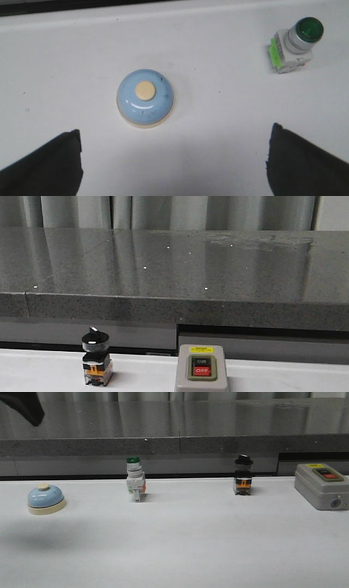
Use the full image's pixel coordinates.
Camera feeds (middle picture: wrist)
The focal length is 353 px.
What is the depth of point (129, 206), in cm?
106.7
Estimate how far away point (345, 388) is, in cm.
46.2
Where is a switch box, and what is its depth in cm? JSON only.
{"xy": [202, 382], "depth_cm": 38.5}
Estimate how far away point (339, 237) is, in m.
0.941
